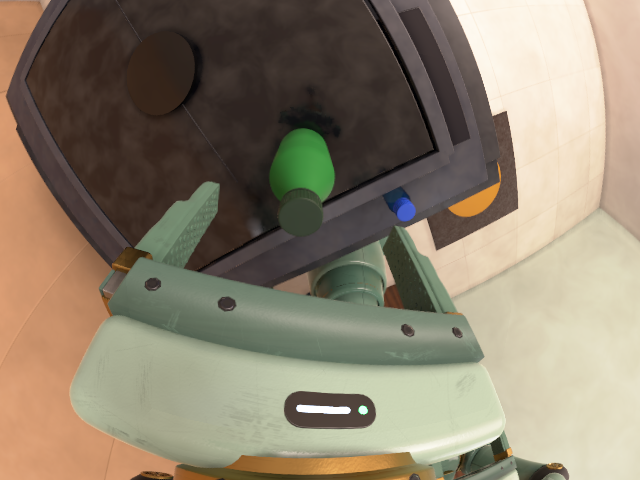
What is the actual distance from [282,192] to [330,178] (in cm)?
4.9

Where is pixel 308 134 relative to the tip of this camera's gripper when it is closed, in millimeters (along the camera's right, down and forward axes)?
(-5, -107, 116)

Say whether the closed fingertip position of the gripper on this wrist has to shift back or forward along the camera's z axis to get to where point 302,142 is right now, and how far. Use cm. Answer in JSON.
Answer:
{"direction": "forward", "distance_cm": 7.8}

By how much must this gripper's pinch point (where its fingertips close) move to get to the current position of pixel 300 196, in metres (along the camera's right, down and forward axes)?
(-0.005, -0.016, 0.014)

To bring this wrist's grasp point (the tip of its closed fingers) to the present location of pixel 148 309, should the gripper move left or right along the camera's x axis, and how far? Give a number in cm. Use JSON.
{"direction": "left", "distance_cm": 3.2}

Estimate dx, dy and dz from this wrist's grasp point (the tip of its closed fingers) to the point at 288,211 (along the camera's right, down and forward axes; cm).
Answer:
(-1.3, -0.6, 1.7)

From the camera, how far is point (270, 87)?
0.867 ft

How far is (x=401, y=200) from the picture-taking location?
327 millimetres

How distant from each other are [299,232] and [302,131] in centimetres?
16.1

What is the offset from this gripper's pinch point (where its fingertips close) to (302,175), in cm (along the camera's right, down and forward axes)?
(-0.6, -3.8, 4.3)

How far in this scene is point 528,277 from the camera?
1.530 m

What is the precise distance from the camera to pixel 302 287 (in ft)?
5.584

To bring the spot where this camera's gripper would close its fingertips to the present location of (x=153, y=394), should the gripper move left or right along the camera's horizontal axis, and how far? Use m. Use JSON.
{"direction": "left", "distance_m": 0.022}

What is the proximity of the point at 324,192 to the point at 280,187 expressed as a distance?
0.038 meters

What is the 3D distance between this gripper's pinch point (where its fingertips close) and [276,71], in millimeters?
222

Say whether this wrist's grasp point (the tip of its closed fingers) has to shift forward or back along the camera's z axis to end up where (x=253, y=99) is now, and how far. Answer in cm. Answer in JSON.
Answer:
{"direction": "forward", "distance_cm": 12.0}

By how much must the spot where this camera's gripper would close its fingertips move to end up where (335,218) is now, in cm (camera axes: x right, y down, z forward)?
(3.4, -2.1, 25.4)

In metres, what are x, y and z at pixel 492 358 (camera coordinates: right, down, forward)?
(1.198, 0.823, 1.301)

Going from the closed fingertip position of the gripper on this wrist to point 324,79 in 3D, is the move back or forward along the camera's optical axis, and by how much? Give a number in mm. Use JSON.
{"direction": "forward", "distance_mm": 110}

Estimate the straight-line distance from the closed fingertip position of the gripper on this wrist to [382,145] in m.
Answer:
0.217
